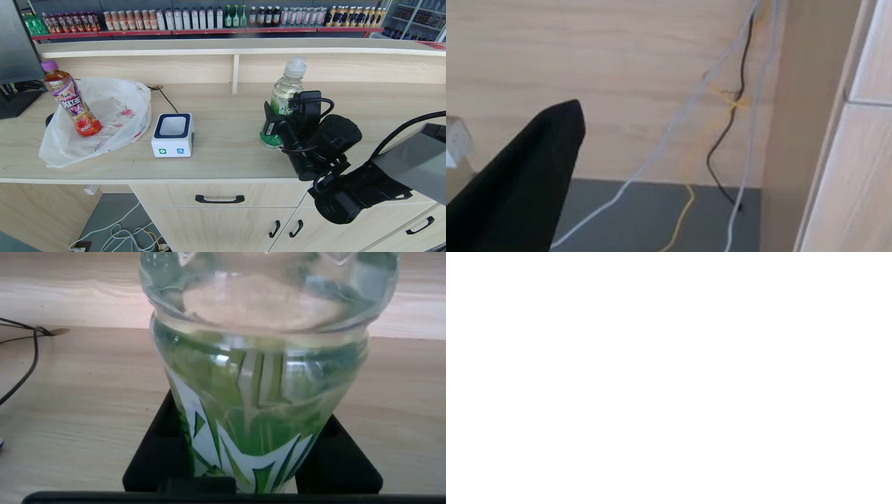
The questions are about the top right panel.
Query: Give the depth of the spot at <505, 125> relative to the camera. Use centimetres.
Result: about 134.1 cm
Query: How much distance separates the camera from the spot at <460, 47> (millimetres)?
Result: about 1170 mm
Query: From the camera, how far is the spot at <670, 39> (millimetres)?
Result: about 1057 mm
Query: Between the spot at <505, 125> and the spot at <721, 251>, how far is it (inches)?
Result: about 24.1 in
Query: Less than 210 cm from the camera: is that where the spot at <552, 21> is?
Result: yep
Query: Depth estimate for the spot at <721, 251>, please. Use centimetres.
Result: about 126.8 cm
